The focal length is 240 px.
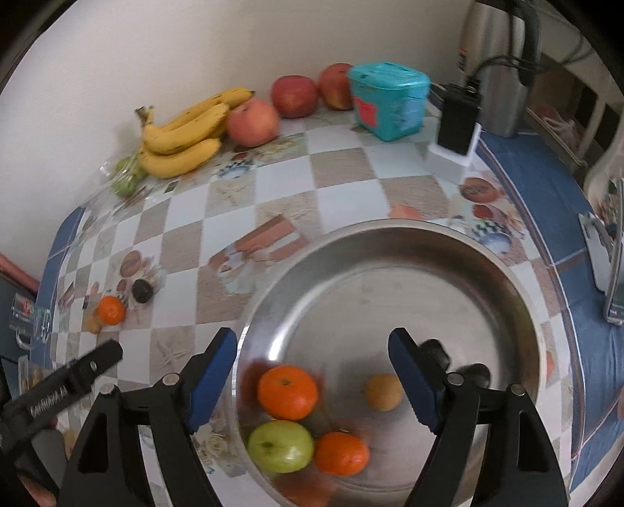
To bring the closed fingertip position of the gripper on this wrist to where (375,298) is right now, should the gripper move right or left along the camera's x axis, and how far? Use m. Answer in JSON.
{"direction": "right", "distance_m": 0.050}

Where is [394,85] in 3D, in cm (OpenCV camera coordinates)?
(8.8, -19.2, 18.6)

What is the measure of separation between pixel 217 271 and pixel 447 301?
212 millimetres

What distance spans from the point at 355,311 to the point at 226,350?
0.112 metres

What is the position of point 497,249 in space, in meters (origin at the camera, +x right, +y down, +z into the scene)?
(0.178, -0.018, 0.176)

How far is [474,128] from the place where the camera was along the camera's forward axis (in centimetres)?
15.8

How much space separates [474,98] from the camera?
5.42 inches

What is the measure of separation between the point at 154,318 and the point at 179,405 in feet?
0.669

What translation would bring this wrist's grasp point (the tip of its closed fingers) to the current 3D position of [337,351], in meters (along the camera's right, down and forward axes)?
(0.019, 0.027, 0.044)

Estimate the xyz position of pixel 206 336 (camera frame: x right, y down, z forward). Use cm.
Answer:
(-9.6, 6.3, 19.9)

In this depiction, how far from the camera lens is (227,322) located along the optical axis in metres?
0.201

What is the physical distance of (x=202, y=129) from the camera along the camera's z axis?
0.273 meters

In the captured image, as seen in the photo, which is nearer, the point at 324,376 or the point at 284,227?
the point at 324,376

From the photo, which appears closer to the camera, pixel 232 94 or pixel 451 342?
pixel 451 342

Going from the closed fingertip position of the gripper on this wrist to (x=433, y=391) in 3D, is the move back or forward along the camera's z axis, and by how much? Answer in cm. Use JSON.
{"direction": "back", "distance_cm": 6.4}

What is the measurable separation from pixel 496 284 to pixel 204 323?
0.832 ft

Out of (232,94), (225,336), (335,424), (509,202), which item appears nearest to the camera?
(225,336)

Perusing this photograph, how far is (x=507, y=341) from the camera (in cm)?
13.4

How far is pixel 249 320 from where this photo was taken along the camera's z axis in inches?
6.44

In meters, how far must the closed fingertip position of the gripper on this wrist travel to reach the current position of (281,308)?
0.054

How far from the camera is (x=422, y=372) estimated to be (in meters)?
0.075

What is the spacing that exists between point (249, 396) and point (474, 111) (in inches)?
11.83

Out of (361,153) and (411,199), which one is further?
(361,153)

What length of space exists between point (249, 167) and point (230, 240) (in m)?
0.110

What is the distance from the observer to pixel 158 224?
27.7 centimetres

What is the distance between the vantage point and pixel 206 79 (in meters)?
0.294

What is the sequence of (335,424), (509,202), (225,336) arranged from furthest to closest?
(509,202)
(335,424)
(225,336)
